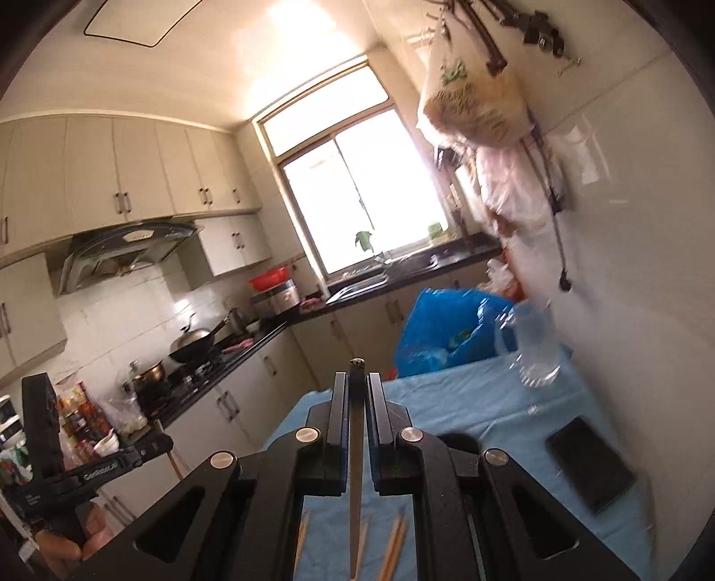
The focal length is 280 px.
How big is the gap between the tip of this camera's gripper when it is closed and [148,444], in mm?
212

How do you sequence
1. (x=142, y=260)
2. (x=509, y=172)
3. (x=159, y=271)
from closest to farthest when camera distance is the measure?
(x=509, y=172) < (x=142, y=260) < (x=159, y=271)

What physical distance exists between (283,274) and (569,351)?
6.633 feet

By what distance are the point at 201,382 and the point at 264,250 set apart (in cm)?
136.6

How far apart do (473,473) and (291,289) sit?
185.9 centimetres

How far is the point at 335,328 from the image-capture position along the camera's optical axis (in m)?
1.74

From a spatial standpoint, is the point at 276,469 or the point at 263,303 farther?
the point at 263,303

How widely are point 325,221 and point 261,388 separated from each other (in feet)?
4.71

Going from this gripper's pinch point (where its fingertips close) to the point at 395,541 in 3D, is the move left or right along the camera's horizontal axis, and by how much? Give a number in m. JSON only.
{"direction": "right", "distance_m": 0.054}

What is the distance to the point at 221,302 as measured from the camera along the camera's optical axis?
2.01 metres

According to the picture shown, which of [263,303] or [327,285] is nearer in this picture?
[263,303]

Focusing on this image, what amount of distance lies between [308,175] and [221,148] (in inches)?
32.19

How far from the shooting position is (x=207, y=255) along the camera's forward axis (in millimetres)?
1620

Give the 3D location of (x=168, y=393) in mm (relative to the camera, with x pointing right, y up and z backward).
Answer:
(-920, -423, -1104)

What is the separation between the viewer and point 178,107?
1269mm

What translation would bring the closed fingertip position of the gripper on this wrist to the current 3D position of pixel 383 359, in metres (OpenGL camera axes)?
(0.196, -0.280, -1.583)

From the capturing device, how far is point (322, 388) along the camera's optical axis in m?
1.95

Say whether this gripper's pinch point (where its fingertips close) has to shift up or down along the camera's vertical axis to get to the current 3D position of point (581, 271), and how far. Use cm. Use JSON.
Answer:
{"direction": "up", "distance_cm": 12.3}

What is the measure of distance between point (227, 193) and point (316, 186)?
0.74 m

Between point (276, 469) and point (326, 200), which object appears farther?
point (326, 200)

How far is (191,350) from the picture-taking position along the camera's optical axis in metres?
1.29

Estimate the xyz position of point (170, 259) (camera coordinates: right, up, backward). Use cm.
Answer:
(-130.2, 35.5, -162.6)

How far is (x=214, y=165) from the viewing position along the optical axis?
5.667 feet

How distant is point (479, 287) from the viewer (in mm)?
1255

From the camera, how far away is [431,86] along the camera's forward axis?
424 millimetres

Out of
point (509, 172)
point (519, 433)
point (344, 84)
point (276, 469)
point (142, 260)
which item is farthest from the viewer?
point (344, 84)

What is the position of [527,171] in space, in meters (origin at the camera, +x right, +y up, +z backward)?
(0.422, 0.333, -0.500)
